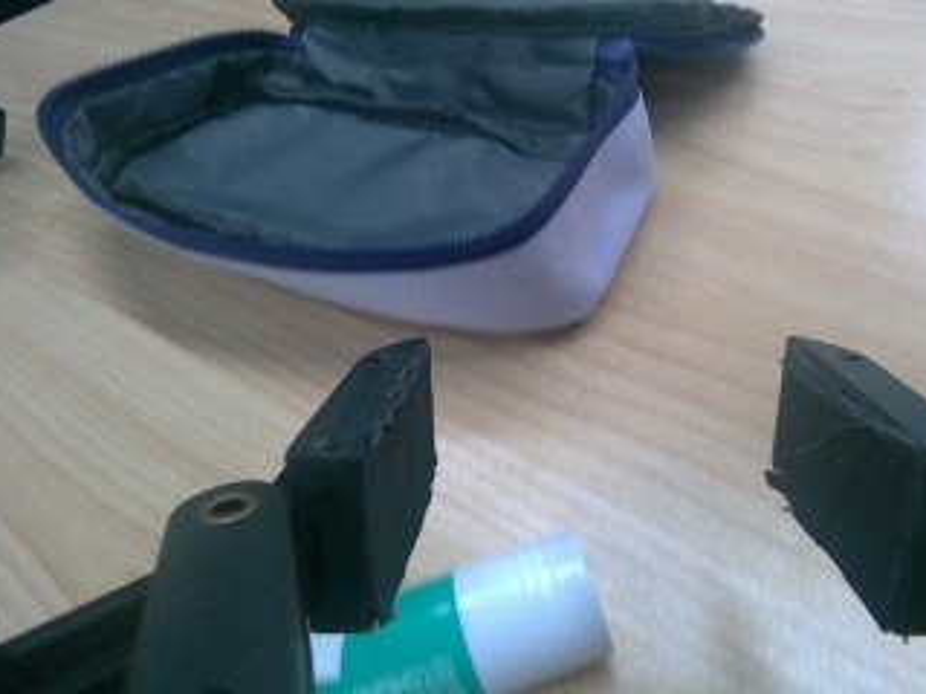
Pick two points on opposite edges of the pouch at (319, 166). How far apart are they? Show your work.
Physical size ≈ 19.9 cm
Edges: (62, 166), (652, 166)
Apparent size = 652 - 62 = 590 px
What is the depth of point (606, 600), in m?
0.140
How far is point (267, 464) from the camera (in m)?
0.174
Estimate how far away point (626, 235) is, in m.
0.199
